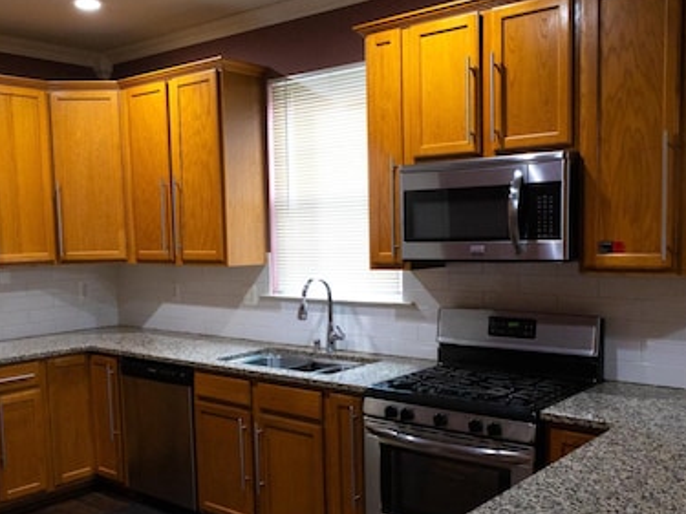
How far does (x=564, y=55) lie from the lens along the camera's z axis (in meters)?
2.69

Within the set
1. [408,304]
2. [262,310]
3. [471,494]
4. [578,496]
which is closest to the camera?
[578,496]

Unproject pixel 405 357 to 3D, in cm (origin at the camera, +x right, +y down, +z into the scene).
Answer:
(30, 49, 357)

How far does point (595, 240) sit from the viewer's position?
2.66m

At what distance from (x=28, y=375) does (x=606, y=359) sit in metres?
2.92

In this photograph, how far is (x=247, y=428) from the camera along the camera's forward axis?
11.2 ft

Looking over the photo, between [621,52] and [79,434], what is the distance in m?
3.38

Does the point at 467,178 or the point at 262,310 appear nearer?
the point at 467,178

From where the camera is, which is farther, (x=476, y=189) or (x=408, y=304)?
(x=408, y=304)

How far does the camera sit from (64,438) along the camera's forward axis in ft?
13.3

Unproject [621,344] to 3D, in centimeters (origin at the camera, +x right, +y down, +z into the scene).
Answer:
(111, 35, 293)

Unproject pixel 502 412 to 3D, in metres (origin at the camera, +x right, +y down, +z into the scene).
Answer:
(0.55, 0.54, 2.54)

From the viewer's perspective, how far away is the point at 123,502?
4.08 metres

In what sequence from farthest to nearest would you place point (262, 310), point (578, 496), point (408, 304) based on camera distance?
point (262, 310) → point (408, 304) → point (578, 496)

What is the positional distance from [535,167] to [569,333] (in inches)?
28.6

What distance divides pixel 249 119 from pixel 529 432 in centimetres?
237

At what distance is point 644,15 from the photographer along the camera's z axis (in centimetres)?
254

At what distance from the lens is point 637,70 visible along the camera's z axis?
2559 mm

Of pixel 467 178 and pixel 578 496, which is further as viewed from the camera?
pixel 467 178

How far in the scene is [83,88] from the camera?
14.3 ft

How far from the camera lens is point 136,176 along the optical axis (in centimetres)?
433

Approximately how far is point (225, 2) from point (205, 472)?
2.43m

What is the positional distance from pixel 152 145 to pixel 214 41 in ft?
2.36
